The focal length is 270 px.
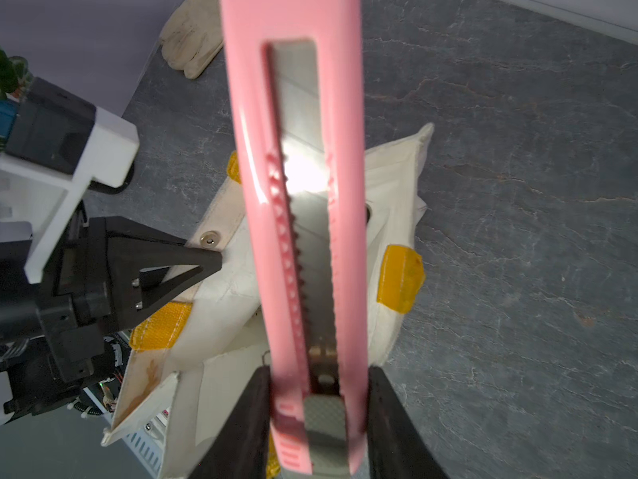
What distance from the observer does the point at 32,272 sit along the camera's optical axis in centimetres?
14.3

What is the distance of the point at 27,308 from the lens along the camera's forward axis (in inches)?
5.75

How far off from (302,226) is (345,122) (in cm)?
2.3

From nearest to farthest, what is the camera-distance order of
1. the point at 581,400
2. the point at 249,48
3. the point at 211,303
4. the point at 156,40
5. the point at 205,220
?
the point at 249,48
the point at 205,220
the point at 211,303
the point at 581,400
the point at 156,40

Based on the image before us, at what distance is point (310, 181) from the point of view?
60mm

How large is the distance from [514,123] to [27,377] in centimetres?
71.7

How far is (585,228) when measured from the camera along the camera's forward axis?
0.324m

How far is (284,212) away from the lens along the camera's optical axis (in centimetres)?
6.2

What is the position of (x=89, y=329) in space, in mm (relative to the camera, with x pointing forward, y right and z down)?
(147, -128, 47)

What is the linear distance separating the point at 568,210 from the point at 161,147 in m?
0.620

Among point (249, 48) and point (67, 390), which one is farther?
point (67, 390)

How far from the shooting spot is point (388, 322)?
0.539 ft

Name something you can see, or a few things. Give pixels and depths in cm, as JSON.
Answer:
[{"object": "pink art knife", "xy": [302, 208], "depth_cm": 6.2}]

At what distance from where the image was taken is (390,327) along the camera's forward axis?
0.540 feet

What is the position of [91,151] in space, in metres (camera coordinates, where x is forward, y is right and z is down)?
(0.125, -0.109, -0.039)

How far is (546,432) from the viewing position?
1.041 feet
